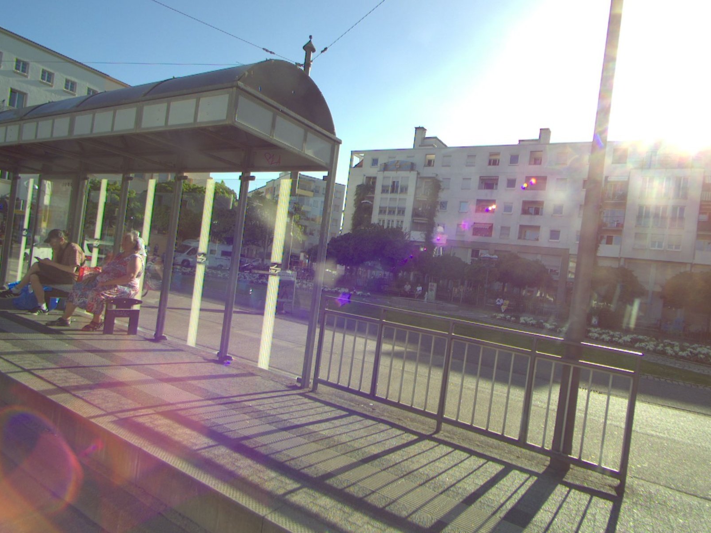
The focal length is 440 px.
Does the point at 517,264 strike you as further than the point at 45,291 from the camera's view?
Yes

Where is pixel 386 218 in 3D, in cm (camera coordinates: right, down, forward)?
(436, -630, 5997)

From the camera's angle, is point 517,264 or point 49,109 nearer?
point 49,109

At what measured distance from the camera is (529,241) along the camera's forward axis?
49.8m

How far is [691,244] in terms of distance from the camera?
1603 inches

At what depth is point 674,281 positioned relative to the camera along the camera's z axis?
121ft

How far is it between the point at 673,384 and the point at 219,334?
9322 mm

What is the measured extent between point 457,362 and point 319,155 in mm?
5885

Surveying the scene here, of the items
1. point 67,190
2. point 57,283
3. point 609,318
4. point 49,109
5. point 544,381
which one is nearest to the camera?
point 49,109

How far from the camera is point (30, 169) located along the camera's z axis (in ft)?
28.1

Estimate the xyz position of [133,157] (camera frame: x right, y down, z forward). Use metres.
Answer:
(-2.68, -1.27, 5.52)

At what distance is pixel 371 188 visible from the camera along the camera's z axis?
6231 centimetres

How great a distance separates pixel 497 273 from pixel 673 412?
88.2ft

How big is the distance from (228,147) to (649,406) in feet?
24.7

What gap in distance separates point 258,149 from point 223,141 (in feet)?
1.32

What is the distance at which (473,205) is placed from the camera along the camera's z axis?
177ft

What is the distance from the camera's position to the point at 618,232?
45.9 metres

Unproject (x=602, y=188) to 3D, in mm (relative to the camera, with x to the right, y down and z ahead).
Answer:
(1873, -565, 3237)

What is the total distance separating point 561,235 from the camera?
158 feet

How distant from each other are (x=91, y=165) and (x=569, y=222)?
49498mm

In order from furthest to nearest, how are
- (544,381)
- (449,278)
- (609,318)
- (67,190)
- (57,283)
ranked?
(449,278)
(609,318)
(544,381)
(67,190)
(57,283)

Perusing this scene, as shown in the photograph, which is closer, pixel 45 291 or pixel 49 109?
pixel 49 109

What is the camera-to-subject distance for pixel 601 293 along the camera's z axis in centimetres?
2789
